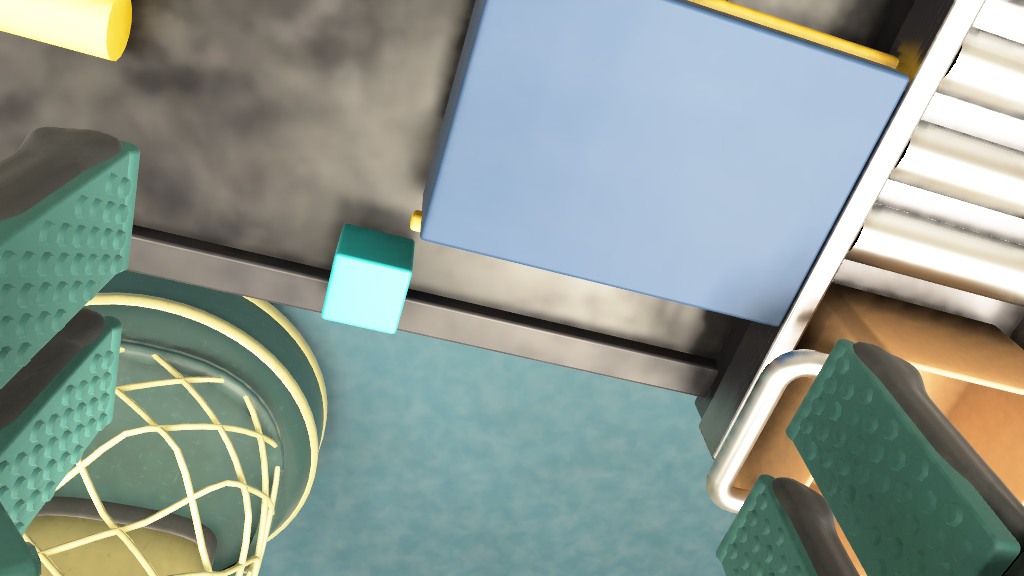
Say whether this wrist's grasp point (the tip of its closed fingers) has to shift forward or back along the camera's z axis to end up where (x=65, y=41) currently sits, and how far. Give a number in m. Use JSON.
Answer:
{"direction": "forward", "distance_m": 0.177}

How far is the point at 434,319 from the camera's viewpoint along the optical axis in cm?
40.0

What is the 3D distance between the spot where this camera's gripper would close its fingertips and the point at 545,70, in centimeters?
19.7

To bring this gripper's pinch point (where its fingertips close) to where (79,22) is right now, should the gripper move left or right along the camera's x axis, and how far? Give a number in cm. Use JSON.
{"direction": "left", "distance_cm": 15.8}

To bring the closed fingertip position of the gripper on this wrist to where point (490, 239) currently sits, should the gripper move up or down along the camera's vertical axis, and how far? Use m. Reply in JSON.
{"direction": "up", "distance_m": 0.035}

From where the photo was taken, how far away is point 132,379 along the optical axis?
117.7cm

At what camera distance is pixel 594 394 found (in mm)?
1520

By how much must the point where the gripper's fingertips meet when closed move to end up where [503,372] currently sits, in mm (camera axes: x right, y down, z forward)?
(-9, 141, 1346)

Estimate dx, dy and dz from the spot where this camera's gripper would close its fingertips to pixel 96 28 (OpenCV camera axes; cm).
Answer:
(-15.2, -11.5, 17.3)

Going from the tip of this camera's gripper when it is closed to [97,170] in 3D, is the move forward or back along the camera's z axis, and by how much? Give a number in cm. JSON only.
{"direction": "back", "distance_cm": 3.0}

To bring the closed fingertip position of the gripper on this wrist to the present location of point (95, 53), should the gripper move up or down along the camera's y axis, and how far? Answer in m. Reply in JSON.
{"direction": "up", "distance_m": 0.108}

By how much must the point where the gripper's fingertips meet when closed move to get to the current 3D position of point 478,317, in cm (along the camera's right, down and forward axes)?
(-1.0, 0.0, 26.6)

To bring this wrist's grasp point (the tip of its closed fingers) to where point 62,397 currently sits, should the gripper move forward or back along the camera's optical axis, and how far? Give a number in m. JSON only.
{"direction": "back", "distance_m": 0.022}

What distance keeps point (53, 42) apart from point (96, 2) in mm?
25

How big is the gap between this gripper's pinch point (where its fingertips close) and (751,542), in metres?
0.058

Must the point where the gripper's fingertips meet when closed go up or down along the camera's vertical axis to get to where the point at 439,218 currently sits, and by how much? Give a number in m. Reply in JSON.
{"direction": "up", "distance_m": 0.044}

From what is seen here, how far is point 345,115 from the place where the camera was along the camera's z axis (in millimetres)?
359

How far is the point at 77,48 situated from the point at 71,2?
18 millimetres

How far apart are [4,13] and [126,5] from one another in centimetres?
4.3

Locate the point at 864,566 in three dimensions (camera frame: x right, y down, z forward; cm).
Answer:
(5.0, 3.9, 11.3)
